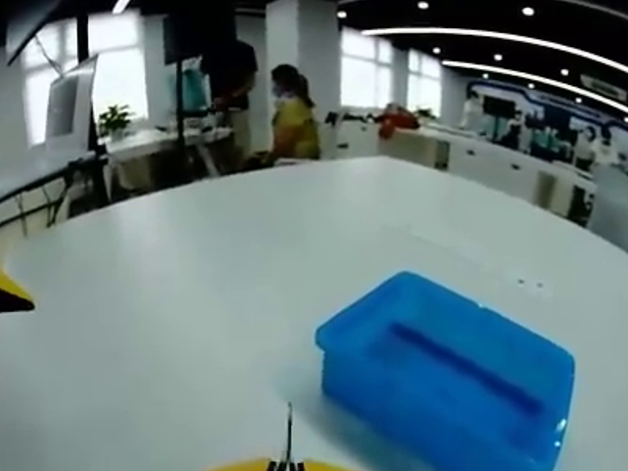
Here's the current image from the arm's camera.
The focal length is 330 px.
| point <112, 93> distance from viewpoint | 133.1 in. |
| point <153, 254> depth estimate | 16.1 in. |
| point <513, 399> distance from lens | 8.0 in. |
